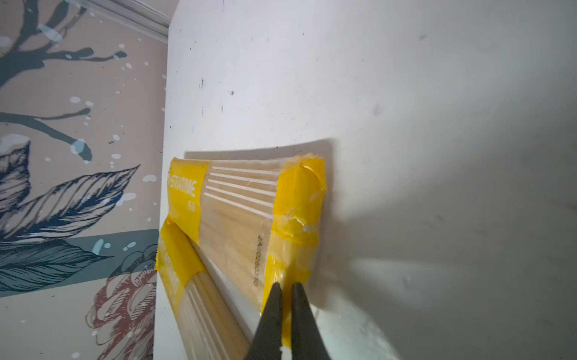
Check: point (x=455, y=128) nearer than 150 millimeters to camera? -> yes
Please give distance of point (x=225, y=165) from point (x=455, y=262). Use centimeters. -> 15.2 centimeters
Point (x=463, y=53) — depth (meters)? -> 0.070 meters
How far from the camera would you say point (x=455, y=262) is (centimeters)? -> 7.0 centimeters
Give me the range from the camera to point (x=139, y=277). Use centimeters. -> 46.2 centimeters
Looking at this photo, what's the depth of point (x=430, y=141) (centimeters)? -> 7.7 centimeters
